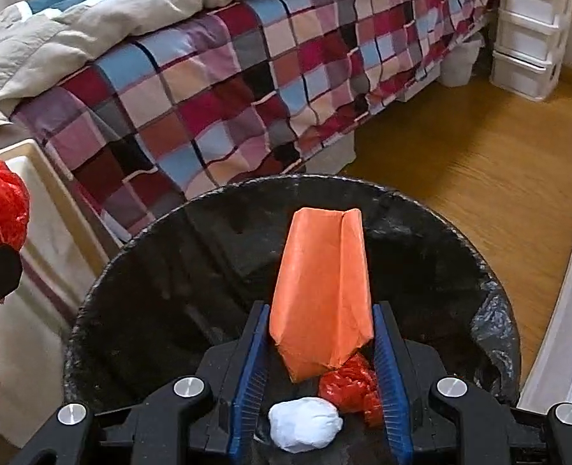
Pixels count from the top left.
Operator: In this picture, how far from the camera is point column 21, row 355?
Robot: 16.9 cm.
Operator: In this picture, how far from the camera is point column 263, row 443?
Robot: 27.7 cm.
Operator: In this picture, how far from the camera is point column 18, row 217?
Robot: 12.9 cm.
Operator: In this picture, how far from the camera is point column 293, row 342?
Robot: 10.8 cm.
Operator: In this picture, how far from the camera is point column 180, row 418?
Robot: 6.9 cm.
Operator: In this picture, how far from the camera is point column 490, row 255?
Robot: 89.4 cm.
